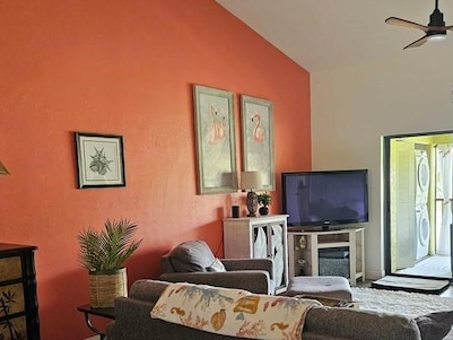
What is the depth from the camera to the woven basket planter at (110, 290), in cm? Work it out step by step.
Edges: (108, 272), (108, 307)
Actual size across the view ~ 24.1 cm
Size in pixels = 307 - 272 = 35 px
Focal length ~ 470 px
Distance = focal length * actual size / size in pixels = 470 * 24.1 / 35 = 323.6 cm
